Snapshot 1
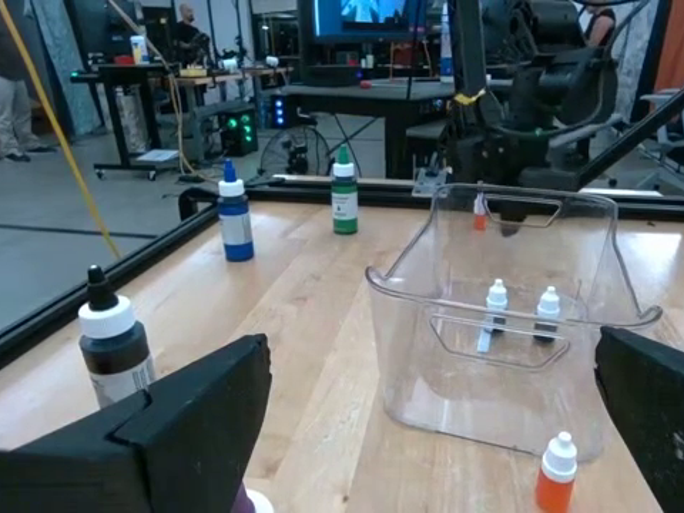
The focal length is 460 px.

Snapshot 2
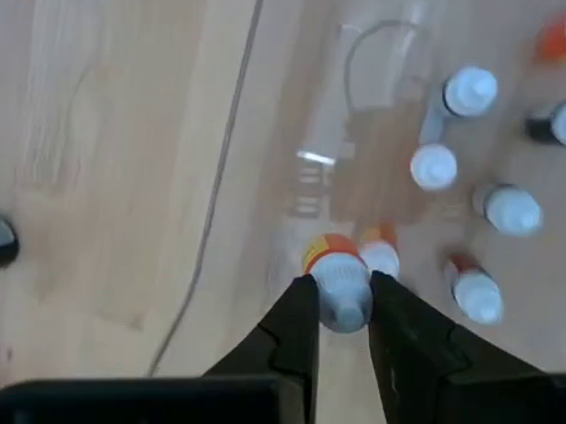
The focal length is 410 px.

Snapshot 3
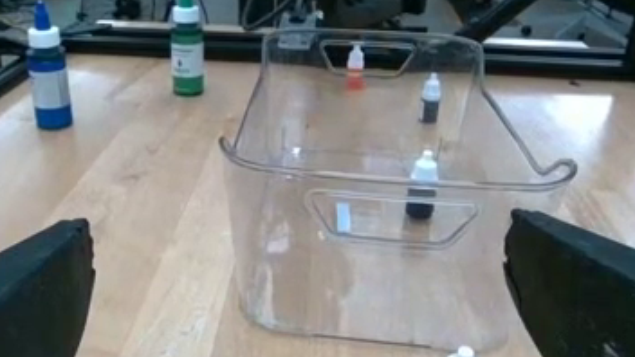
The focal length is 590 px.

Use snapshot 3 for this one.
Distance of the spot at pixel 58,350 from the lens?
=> The photo places the spot at pixel 58,350 at a depth of 0.09 metres.
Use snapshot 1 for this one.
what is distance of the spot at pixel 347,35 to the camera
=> The z-distance from the camera to the spot at pixel 347,35 is 1.24 metres.
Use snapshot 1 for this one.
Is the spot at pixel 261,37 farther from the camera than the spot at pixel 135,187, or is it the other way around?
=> Comparing the spot at pixel 261,37 with the spot at pixel 135,187, the object at greater depth is the spot at pixel 261,37.
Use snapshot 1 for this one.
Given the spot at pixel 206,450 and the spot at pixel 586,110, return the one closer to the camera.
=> Checking the spot at pixel 206,450 against the spot at pixel 586,110, the one with less depth is the spot at pixel 206,450.
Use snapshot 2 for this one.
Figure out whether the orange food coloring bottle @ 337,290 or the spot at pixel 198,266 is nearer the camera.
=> Between the orange food coloring bottle @ 337,290 and the spot at pixel 198,266, the nearer to the camera turns out to be the orange food coloring bottle @ 337,290.
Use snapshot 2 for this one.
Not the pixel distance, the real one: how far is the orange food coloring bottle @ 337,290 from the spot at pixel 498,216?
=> The orange food coloring bottle @ 337,290 and the spot at pixel 498,216 sit about 0.10 metres from each other.
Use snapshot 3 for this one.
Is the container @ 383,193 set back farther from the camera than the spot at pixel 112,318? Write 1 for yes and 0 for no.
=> 0
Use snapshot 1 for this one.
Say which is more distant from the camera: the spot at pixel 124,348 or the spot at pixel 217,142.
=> Out of the spot at pixel 124,348 and the spot at pixel 217,142, the one further from the camera is the spot at pixel 217,142.
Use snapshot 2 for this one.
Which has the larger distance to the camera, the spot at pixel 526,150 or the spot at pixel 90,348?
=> Between the spot at pixel 526,150 and the spot at pixel 90,348, the object deeper in the scene is the spot at pixel 90,348.
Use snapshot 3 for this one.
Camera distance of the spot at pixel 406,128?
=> The camera sees the spot at pixel 406,128 at a depth of 0.49 metres.
